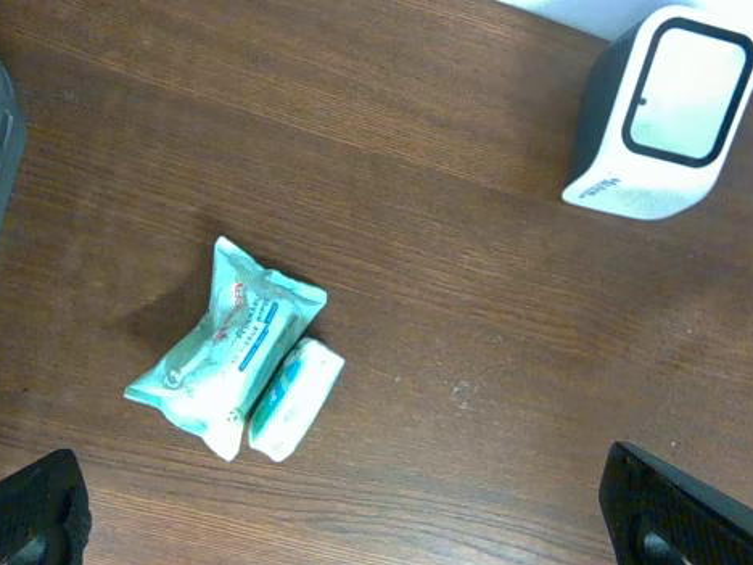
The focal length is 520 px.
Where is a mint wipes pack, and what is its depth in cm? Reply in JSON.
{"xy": [205, 385], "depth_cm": 31.9}
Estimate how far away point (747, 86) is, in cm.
34.1
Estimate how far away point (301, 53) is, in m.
0.387
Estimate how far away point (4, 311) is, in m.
0.347
